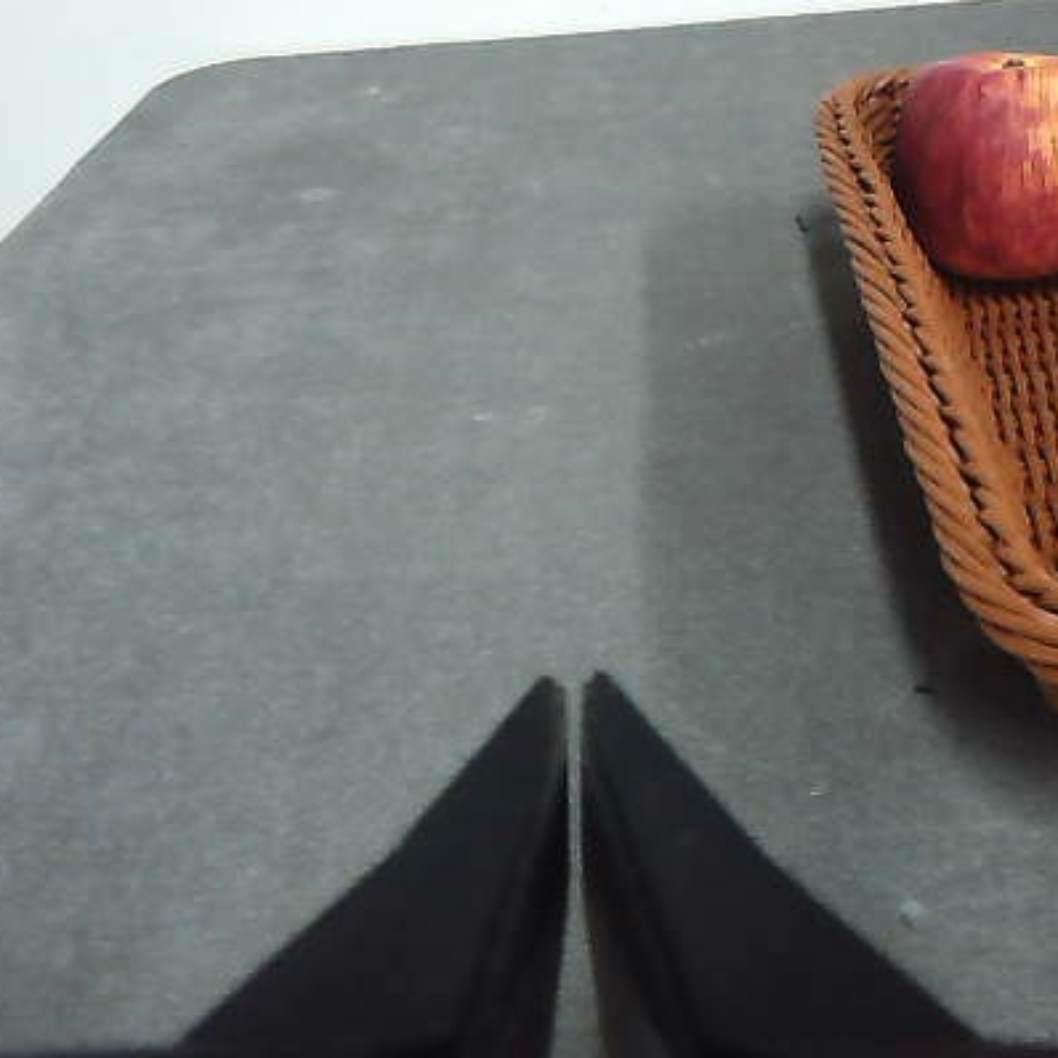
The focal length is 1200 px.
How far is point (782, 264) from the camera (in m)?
0.443
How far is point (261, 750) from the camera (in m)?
0.271
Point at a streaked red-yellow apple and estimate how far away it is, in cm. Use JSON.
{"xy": [1014, 139], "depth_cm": 35.6}
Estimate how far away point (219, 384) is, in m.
0.406
